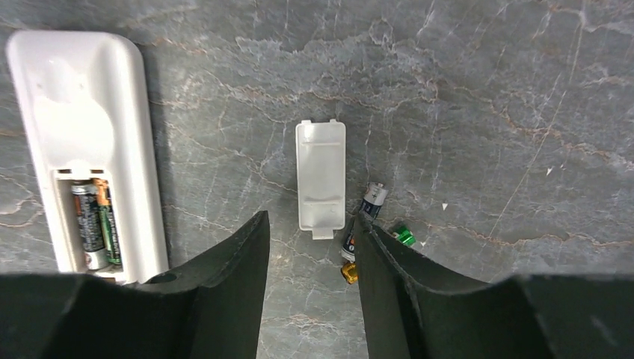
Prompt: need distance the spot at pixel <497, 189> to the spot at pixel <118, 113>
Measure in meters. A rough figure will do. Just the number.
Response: 0.18

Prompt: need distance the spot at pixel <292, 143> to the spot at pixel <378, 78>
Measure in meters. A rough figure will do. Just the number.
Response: 0.05

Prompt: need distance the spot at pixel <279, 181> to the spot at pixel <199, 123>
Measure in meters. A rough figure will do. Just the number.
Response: 0.05

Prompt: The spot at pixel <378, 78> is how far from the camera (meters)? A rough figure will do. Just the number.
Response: 0.15

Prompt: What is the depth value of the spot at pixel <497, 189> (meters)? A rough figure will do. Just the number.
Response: 0.17

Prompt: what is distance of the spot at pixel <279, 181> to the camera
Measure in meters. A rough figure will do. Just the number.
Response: 0.16

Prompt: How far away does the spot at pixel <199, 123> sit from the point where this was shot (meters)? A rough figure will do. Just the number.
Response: 0.15

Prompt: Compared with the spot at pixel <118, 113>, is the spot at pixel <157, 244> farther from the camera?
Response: Yes

